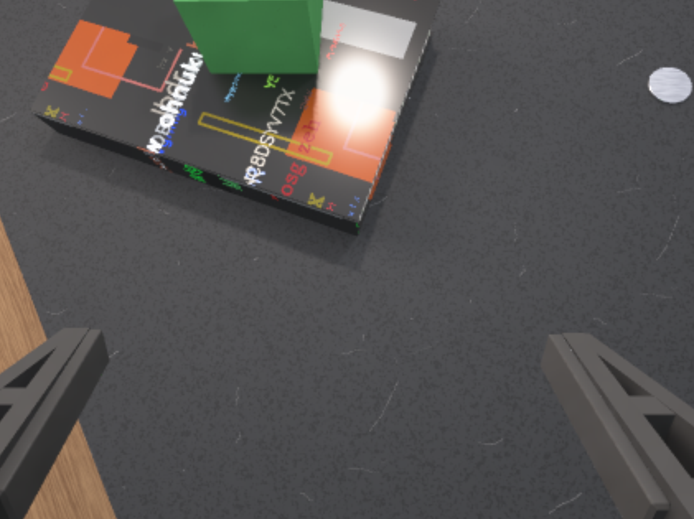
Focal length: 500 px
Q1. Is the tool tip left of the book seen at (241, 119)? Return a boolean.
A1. false

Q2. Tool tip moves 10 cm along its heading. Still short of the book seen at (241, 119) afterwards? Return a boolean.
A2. true

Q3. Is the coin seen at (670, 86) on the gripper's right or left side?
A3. Hmm, right.

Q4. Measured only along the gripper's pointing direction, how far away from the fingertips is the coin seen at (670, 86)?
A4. 23.6 cm.

